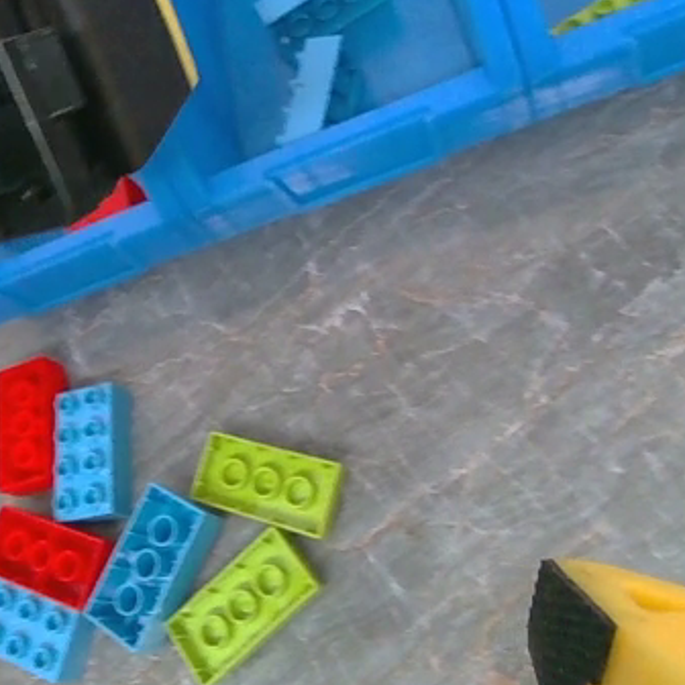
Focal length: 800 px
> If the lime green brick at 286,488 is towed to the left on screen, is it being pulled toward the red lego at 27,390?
yes
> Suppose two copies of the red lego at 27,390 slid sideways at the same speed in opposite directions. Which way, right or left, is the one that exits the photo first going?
left
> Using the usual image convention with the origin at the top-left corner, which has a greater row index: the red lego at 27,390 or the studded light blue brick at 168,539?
the studded light blue brick
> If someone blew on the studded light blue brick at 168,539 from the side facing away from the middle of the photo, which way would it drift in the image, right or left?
right
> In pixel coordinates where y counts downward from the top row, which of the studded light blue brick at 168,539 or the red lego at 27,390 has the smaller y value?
the red lego
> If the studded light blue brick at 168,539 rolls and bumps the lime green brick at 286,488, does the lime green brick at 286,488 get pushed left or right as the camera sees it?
right
